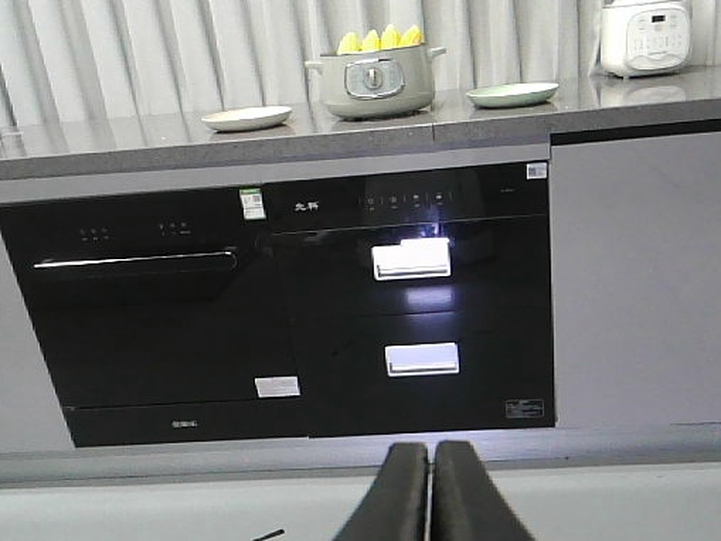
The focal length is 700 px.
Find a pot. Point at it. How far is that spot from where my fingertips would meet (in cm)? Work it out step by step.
Where the fingertips would meet: pixel (431, 494), depth ≈ 12.0 cm
Pot: pixel (385, 81), depth ≈ 141.7 cm
Ahead = object depth − fingertip depth = 141.7 − 12.0 = 129.7 cm
Right of the fingertips ≈ -9.0 cm
Down from the fingertips ≈ -50.8 cm
Total distance = √(ahead² + right² + down²) = √(129.7² + (-9.0)² + (-50.8)²) = 139.6 cm
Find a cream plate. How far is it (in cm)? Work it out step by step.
Location: (257, 116)
Opposite edges: (206, 123), (289, 114)
Size in the image = √((289 − 206)² + (123 − 114)²) = 83 px
Real size ≈ 17.3 cm
Distance = focal length × real size / size in the image = 700 × 17.3 / 83 = 145.9 cm
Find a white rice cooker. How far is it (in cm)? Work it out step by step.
Location: (645, 34)
Opposite edges: (601, 38), (690, 38)
Size in the image = 690 − 601 = 89 px
Real size ≈ 21.0 cm
Distance = focal length × real size / size in the image = 700 × 21.0 / 89 = 165.2 cm
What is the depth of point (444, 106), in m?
1.578
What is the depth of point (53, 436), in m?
1.722
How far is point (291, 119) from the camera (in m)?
1.620
